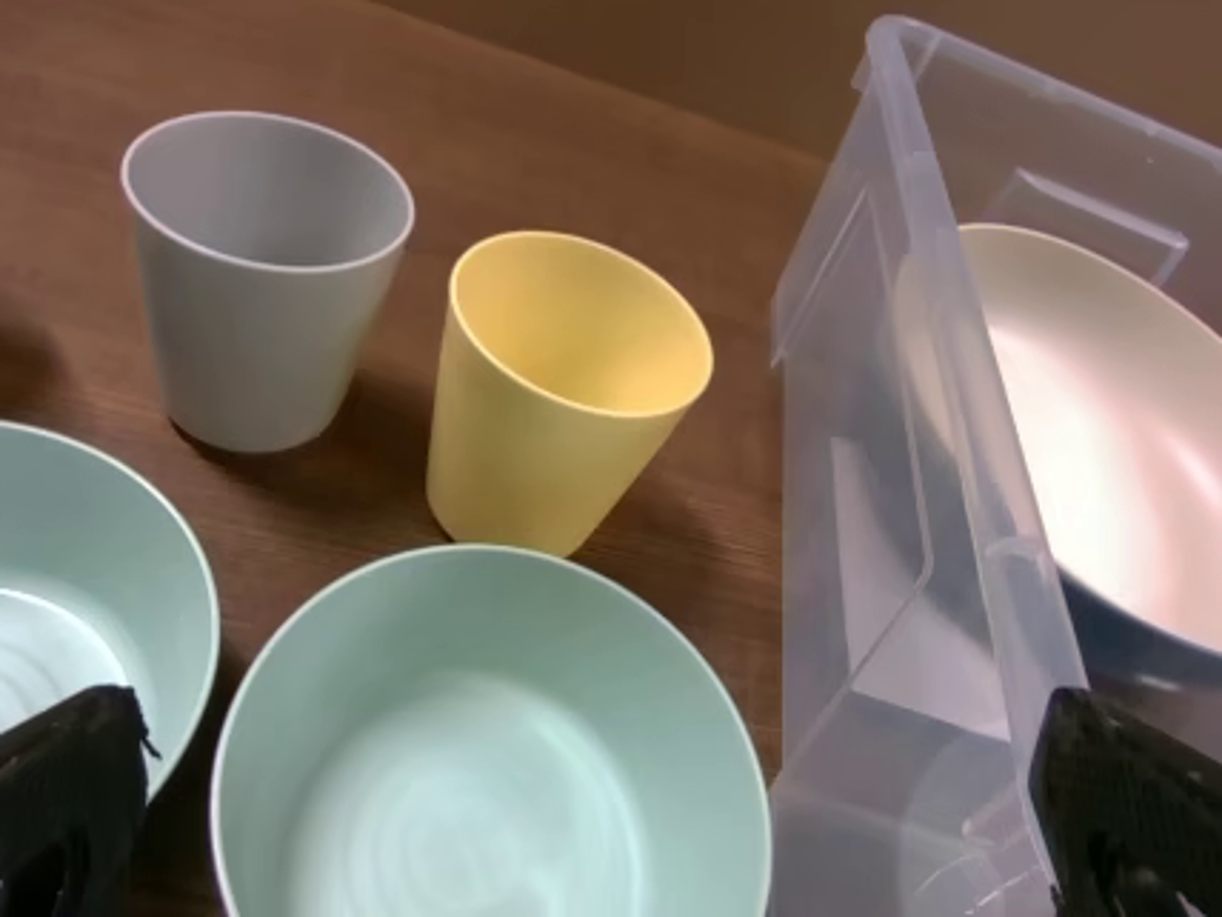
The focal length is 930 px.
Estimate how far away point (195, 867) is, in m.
0.207
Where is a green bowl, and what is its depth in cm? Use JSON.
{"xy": [483, 761], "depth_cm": 24.3}
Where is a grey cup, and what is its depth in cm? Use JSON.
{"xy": [272, 207], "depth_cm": 29.4}
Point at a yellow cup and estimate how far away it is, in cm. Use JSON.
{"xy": [578, 355], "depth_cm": 30.2}
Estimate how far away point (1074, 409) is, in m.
0.412
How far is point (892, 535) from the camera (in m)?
0.249
